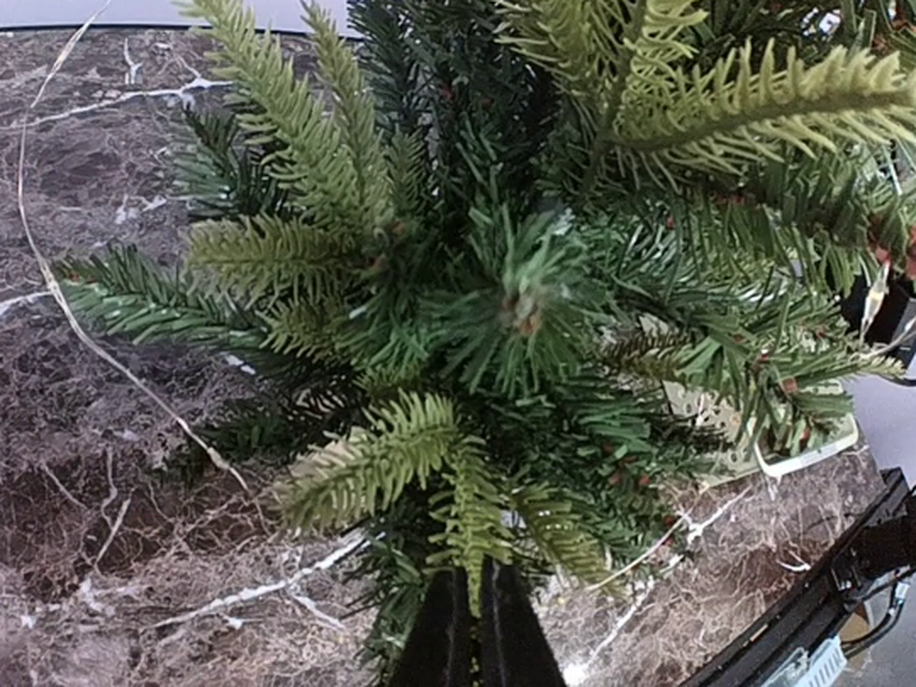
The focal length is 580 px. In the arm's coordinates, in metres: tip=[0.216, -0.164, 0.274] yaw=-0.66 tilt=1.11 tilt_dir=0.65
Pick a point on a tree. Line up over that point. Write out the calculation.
Tree: pixel (640, 109)
Spot straight below the gripper: (268, 619)
Error right in the image ≈ 0.012 m
Error up in the image ≈ 0.076 m
Image right, in the arm's axes = (cos(yaw), sin(yaw)) = (cos(-0.66), sin(-0.66)) = (0.790, -0.613)
Image up, in the arm's axes = (-sin(yaw), cos(yaw)) = (0.613, 0.790)
Move = error right * image right + error up * image up = 0.012 * (0.790, -0.613) + 0.076 * (0.613, 0.790) = (0.056, 0.053) m
Goal = tip + move = (0.216, -0.164) + (0.056, 0.053) = (0.272, -0.111) m
Length of the move = sqrt(0.056^2 + 0.053^2) = 0.077 m
Lined up to begin with (within 0.02 m)? 0.077 >= 0.02, so no
